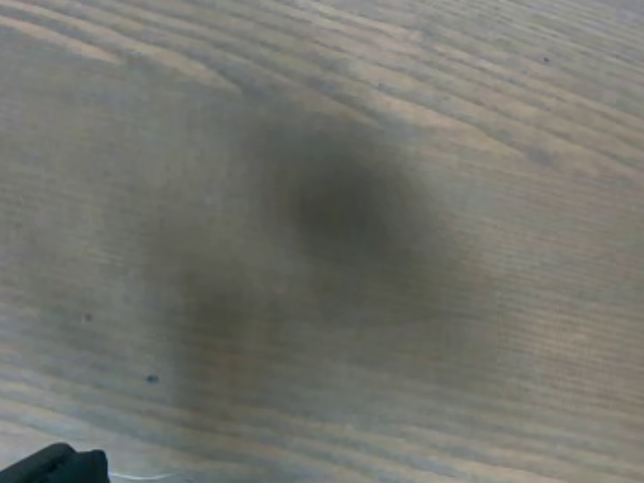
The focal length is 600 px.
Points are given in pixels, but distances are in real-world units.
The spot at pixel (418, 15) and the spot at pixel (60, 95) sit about 8 in from each other.
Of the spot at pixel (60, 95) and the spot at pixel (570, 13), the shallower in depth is the spot at pixel (60, 95).
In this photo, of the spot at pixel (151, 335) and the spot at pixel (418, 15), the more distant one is the spot at pixel (418, 15).
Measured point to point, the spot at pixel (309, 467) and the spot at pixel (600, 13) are 13 in apart.
